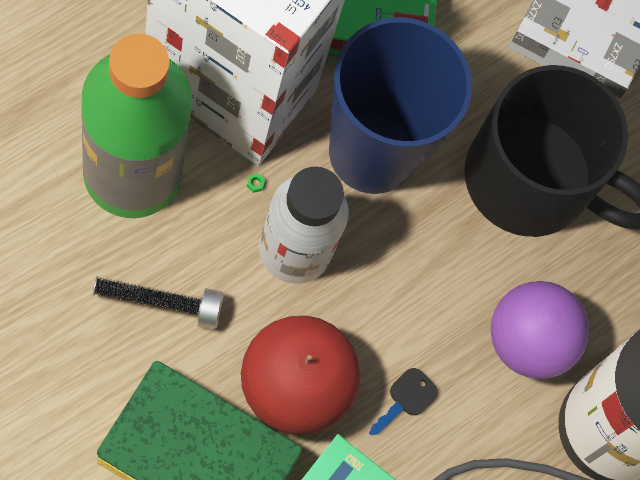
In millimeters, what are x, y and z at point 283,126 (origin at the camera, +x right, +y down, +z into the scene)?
(-22, -68, 1020)

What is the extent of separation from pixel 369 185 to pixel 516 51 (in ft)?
0.46

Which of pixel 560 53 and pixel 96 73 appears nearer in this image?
pixel 96 73

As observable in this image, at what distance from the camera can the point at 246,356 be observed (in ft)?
3.13

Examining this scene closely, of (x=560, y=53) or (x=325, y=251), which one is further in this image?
(x=560, y=53)

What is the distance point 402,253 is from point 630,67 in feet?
0.60

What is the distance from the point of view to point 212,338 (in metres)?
1.00

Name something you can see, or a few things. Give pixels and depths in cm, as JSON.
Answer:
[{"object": "key", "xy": [408, 397], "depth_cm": 99.6}, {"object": "bottle", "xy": [135, 128], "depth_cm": 89.4}]

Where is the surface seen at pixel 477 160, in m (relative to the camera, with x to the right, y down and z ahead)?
(0.093, -0.047, 1.013)

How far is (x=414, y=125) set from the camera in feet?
3.39

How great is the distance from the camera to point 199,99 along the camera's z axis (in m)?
1.00

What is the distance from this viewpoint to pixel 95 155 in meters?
0.94

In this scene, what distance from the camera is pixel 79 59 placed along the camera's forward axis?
1.04 metres

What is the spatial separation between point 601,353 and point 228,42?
0.30m

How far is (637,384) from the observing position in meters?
0.87

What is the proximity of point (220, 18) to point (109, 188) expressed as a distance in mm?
136

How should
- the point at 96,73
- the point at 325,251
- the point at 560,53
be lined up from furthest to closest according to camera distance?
the point at 560,53, the point at 325,251, the point at 96,73

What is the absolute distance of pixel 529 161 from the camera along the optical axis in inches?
41.38
